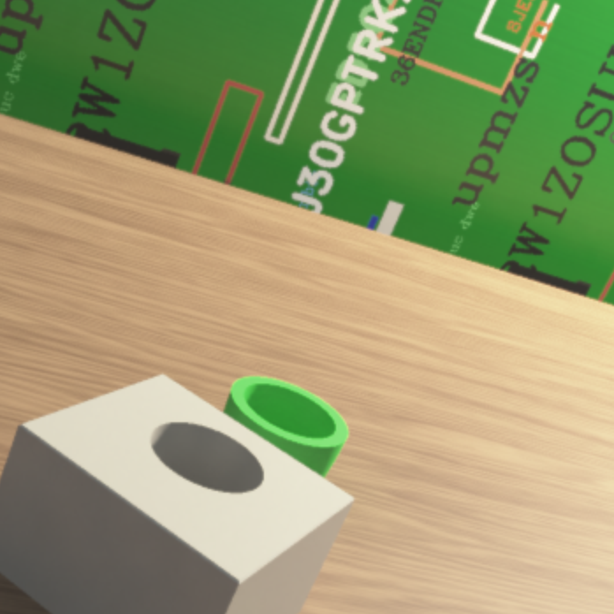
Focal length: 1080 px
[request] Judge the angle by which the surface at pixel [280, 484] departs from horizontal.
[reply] 0 deg
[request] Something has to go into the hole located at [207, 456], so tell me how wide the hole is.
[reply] 3.1 cm
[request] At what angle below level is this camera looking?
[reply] 19 deg
